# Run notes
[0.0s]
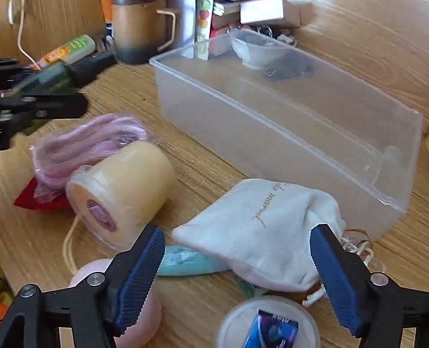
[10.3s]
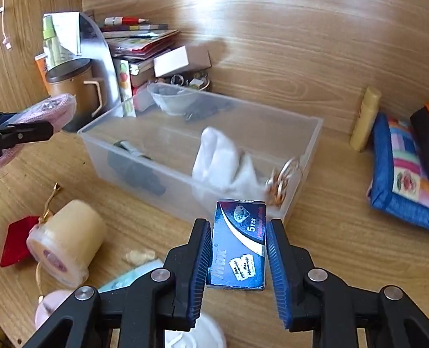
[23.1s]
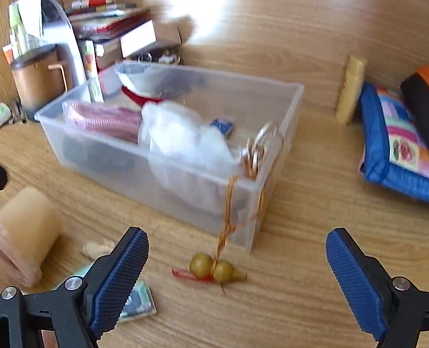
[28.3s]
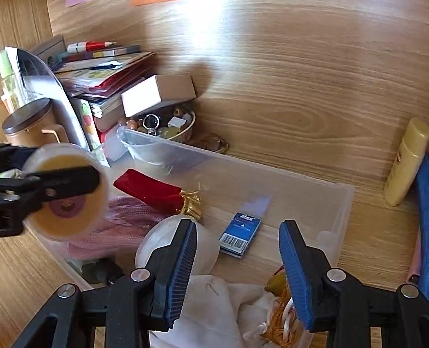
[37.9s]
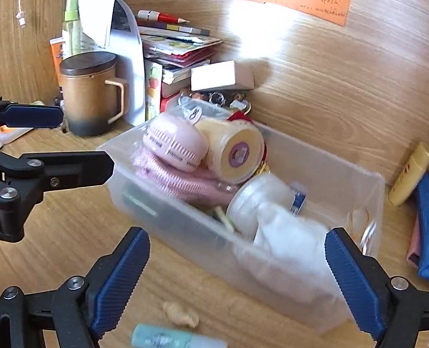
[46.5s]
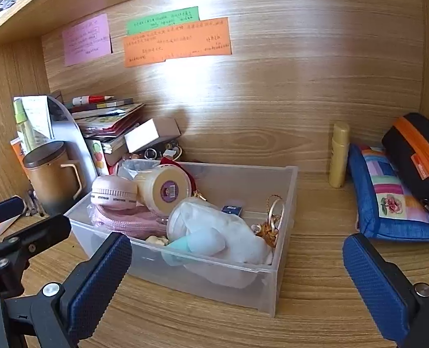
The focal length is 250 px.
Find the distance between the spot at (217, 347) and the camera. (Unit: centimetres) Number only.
19.0
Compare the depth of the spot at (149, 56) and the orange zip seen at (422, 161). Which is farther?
spot at (149, 56)
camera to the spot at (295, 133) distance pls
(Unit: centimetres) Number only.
40.3
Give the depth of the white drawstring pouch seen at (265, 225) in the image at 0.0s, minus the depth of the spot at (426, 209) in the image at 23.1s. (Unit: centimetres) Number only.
-7.2
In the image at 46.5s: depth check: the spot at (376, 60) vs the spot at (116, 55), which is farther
spot at (116, 55)
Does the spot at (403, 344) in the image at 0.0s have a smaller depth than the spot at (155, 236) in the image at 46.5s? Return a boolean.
true
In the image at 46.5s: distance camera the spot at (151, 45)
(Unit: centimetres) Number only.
40.0
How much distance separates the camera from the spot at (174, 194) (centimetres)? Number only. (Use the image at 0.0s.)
22.1
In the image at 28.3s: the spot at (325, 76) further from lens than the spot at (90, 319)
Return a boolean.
true
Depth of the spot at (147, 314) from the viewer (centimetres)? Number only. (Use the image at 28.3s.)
6.6
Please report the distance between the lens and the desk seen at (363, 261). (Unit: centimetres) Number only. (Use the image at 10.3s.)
22.0
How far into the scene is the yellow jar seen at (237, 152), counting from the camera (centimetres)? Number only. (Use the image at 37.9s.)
25.8
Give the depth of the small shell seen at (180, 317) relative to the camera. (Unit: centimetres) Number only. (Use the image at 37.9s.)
17.2
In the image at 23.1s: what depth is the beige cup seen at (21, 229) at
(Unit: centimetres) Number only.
14.8
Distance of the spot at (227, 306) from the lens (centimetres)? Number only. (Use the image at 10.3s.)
19.9
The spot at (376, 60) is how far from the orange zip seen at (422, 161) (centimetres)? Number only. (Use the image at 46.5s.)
18.3
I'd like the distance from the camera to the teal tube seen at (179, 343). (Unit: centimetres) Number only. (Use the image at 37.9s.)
15.4
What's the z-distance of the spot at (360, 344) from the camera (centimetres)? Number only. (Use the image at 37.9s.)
16.2
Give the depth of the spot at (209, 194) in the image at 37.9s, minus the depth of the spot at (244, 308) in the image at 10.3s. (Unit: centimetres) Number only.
3.9
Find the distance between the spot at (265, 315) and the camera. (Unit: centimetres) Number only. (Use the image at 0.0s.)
12.8
